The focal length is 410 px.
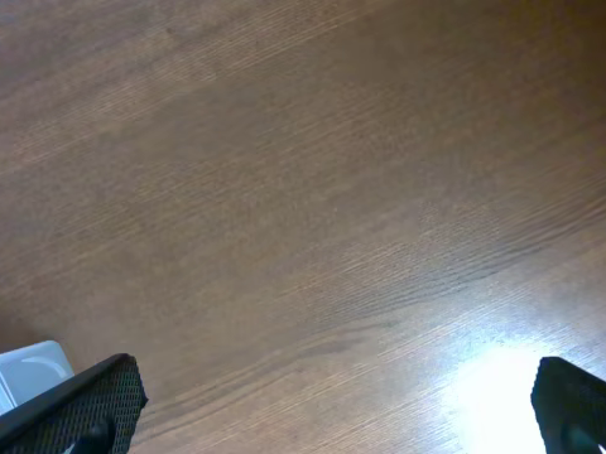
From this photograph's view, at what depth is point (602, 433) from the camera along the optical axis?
68mm

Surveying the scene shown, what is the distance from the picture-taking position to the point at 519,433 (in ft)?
1.230

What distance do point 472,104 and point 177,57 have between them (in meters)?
0.280

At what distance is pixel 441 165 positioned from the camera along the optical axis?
37.9 cm

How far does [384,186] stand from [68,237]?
29.0 centimetres

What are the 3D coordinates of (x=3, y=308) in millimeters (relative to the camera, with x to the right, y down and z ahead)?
(-265, 72, 381)

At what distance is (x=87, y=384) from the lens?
3.12 inches

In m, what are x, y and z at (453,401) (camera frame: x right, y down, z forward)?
(0.143, 0.165, 0.376)

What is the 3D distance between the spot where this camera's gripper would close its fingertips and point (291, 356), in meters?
0.296

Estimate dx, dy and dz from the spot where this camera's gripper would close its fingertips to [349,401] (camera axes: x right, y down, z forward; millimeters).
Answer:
(36, 127, 282)

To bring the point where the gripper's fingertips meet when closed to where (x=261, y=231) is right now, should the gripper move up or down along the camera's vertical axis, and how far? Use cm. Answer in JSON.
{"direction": "up", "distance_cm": 3.1}

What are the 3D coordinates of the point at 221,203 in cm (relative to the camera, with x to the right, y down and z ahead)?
(-7.3, -2.1, 38.1)

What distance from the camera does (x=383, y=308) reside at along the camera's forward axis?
1.239 feet

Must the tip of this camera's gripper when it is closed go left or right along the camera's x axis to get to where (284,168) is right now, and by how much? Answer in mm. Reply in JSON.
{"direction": "left", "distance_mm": 23}

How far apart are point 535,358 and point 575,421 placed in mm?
356

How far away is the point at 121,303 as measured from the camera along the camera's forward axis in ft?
1.247

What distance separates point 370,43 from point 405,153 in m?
0.109

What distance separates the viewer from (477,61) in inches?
14.97

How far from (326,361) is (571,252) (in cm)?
25.8

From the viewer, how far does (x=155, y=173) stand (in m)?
0.382

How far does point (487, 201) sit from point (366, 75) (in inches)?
6.54

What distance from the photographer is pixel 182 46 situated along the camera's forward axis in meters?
0.383
